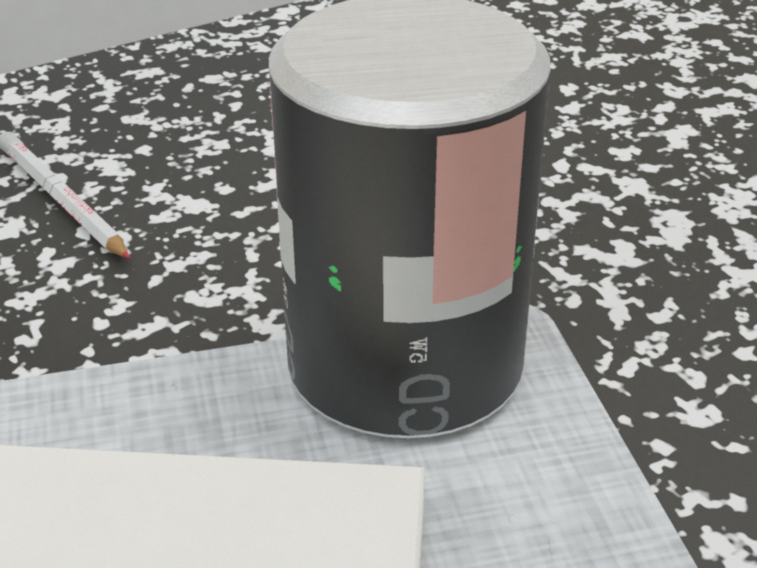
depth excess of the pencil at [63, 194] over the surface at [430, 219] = 15.0 centimetres.
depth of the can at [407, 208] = 29.5 centimetres.
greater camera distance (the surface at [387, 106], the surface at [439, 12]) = The surface at [439, 12].
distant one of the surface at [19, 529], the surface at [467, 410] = The surface at [467, 410].
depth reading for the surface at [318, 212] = 30.5 centimetres.
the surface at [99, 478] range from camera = 30.5 centimetres.
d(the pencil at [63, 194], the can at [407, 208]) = 19.9 centimetres.
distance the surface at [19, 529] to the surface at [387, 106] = 13.8 centimetres.
